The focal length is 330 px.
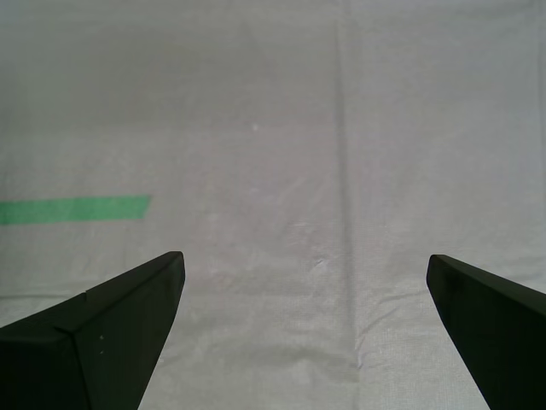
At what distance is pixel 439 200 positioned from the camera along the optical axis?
0.274 m

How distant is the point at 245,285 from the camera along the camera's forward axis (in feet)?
0.887

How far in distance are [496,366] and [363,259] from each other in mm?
196

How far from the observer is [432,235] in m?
0.274

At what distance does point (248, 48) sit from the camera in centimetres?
27.3

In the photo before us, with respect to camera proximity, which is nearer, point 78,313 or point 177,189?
point 78,313

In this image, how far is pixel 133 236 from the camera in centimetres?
26.9

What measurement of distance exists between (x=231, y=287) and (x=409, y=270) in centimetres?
14.9

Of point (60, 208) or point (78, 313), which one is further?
point (60, 208)

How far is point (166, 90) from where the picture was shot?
0.890 feet

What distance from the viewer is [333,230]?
27.2 centimetres

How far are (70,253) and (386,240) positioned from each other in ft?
0.858

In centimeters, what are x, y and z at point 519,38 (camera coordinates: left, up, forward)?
(-20.5, 14.2, 27.7)

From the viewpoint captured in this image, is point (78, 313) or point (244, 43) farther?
point (244, 43)

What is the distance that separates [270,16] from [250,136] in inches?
4.05

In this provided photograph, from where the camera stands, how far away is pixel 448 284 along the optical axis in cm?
9.4

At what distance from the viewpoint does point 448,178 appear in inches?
10.82

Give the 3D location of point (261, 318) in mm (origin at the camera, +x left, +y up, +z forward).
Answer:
(14, -92, 270)

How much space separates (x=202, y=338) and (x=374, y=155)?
0.207m

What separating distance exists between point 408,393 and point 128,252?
0.260 meters

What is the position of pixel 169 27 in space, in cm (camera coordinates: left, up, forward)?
(9.1, 14.9, 27.2)
